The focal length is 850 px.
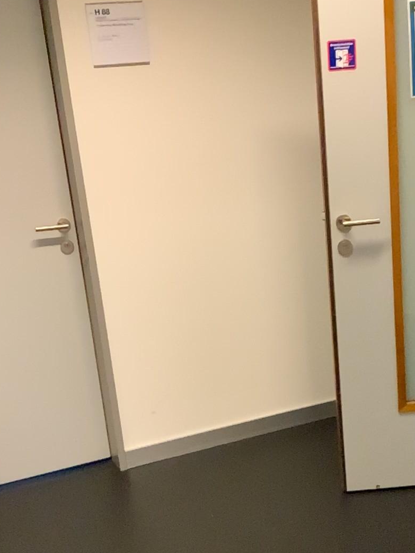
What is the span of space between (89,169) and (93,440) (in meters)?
1.14

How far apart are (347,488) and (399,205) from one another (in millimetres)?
1033

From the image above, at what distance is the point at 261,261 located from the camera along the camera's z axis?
3.57 meters

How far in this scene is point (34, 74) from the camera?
3.26 m

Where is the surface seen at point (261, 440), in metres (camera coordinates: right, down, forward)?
(0.23, 0.71, 3.60)

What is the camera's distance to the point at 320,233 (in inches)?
136

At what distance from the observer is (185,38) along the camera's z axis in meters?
3.29

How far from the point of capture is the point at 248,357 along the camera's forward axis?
11.9 feet

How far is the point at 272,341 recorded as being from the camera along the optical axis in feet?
12.0

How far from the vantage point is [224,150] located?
11.2 feet

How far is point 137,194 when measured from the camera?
3.32m

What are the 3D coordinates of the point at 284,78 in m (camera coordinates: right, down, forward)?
(0.31, -0.80, 3.48)

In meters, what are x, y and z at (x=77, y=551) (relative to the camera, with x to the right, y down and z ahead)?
(-0.44, 0.94, 2.86)

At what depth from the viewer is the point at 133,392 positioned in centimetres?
347
